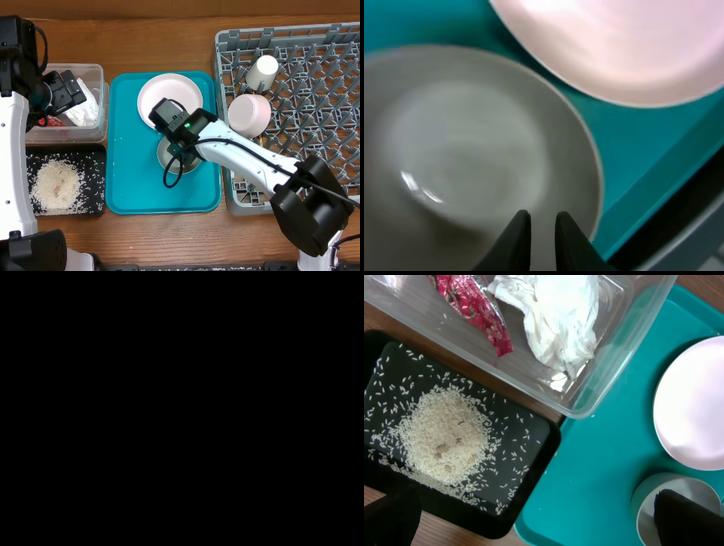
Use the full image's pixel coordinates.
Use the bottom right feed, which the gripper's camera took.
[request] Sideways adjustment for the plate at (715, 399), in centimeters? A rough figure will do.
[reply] Something like 26 cm right.
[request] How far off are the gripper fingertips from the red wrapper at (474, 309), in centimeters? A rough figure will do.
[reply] Close to 26 cm.
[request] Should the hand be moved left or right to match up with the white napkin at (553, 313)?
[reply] It's right for the white napkin at (553, 313).
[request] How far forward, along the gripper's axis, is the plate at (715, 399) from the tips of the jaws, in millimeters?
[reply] That'd be 255 mm.
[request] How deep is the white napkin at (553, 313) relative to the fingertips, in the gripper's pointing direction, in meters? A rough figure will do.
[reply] 0.24 m ahead.
